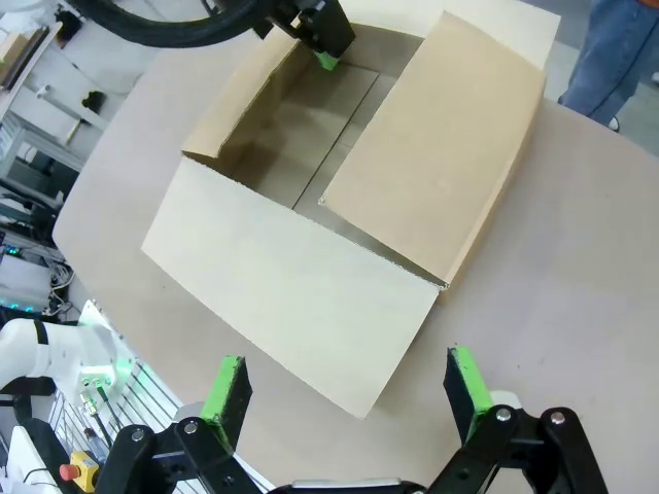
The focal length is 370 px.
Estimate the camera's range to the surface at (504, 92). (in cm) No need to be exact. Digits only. 29
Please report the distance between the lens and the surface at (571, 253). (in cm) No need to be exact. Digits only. 35
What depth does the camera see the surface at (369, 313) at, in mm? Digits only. 311
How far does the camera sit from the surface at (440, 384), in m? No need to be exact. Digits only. 0.36
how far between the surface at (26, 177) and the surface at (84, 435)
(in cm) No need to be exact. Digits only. 185
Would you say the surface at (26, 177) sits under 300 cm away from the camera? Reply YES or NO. YES.
